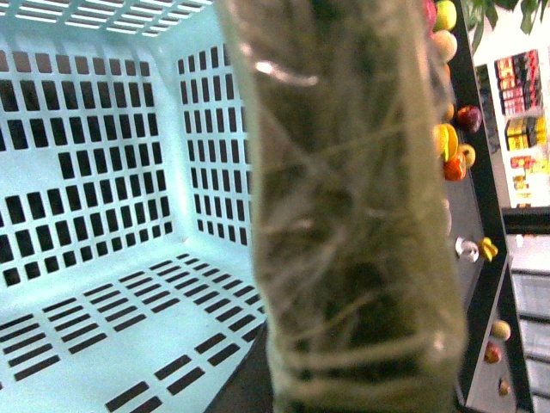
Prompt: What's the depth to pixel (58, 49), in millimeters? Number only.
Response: 251

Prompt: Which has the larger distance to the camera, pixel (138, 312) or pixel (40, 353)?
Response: pixel (138, 312)

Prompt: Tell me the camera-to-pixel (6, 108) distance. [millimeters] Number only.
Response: 239

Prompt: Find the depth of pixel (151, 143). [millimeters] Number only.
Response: 319

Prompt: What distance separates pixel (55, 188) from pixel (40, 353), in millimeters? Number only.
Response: 123

